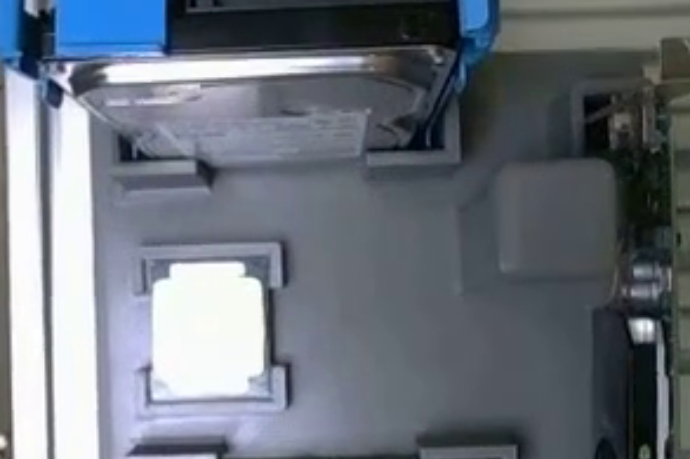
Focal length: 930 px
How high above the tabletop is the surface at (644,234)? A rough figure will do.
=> 75 mm
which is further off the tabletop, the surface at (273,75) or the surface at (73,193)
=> the surface at (273,75)
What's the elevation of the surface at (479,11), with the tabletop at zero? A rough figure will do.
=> 167 mm
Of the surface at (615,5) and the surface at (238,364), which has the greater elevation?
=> the surface at (238,364)
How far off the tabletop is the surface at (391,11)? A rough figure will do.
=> 157 mm
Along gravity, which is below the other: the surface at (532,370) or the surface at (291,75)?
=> the surface at (532,370)
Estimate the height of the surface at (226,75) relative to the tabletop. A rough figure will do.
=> 153 mm
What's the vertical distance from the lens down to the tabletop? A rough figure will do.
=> 368 mm
